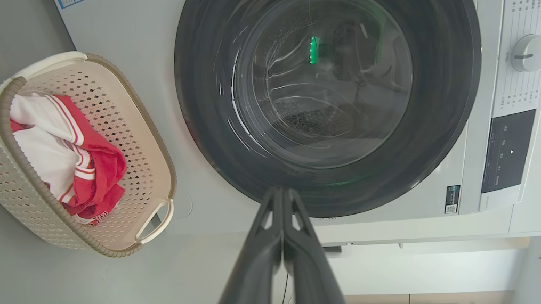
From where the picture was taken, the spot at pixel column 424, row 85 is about 16 in away.
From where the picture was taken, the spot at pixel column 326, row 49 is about 18 in away.
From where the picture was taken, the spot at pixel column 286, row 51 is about 18 in away.
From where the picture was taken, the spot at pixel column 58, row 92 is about 16 in away.
